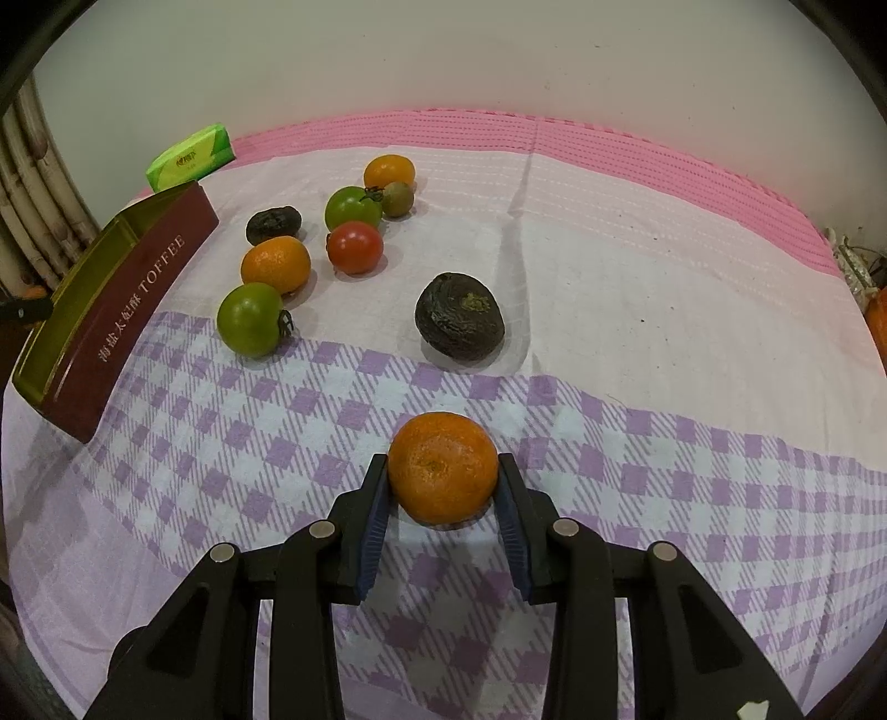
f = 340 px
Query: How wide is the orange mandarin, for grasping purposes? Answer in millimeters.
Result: Somewhere near 35 mm.
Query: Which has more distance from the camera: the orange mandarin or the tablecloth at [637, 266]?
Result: The tablecloth, by depth.
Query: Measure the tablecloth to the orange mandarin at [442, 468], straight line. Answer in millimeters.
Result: Just about 171 mm.
